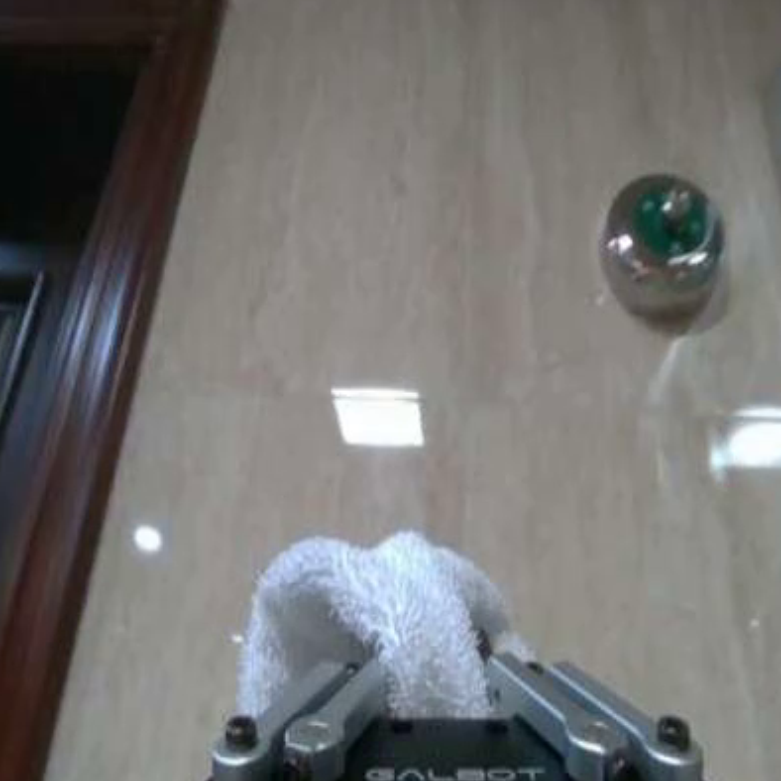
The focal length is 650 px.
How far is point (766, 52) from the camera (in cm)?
60.0
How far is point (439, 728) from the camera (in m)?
0.141
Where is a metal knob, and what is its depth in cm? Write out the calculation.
Location: (661, 236)
Edge pixels: (601, 247), (722, 247)
Size in the image = 722 - 601 = 121 px
Actual size ≈ 8.8 cm
Depth = focal length · actual size / size in the image = 650 · 8.8 / 121 = 47.3 cm
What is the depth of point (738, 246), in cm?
50.9
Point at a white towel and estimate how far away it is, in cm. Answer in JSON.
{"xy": [405, 601], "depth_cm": 16.2}
